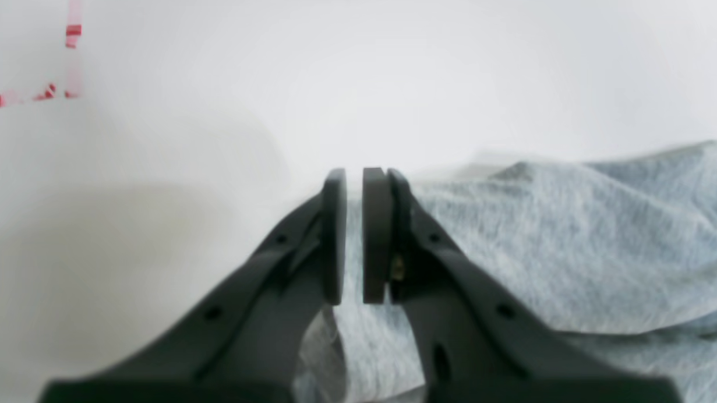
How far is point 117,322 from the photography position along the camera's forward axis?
18.0 centimetres

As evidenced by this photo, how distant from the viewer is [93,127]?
0.189m

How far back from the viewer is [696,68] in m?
0.198

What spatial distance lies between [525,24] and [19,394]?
14.67 inches

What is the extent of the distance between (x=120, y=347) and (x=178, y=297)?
1.65 inches

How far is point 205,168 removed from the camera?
0.624ft

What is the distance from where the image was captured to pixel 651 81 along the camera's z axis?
0.649ft

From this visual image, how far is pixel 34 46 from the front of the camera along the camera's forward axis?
0.626 ft

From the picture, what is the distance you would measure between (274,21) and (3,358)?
0.252 metres

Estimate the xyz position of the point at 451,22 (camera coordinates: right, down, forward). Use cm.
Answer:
(5.8, -11.2, 19.9)

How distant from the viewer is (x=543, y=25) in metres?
0.199

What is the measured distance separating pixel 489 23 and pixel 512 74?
36mm

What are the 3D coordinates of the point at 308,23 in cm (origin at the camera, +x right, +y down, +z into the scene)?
(-3.1, -11.1, 20.0)

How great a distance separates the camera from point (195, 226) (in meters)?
0.187
